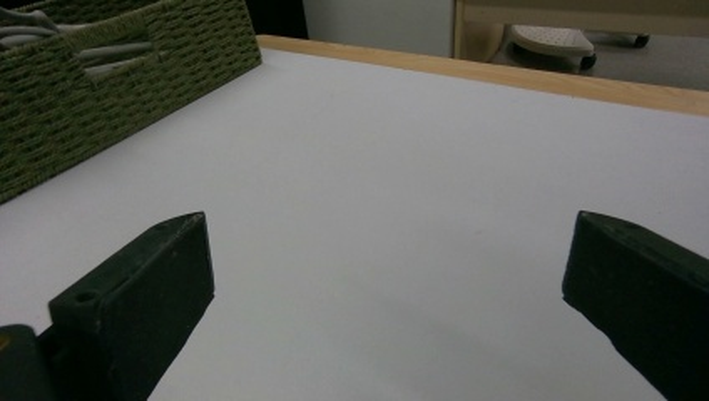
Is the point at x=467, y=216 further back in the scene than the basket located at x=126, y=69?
No.
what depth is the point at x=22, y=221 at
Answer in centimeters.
34.0 centimeters.
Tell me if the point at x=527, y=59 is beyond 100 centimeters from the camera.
Yes.
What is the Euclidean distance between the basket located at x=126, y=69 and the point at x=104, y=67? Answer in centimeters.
2.1 centimeters.
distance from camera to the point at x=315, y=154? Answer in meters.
0.356 meters.
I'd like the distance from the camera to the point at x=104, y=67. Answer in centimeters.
40.6 centimeters.
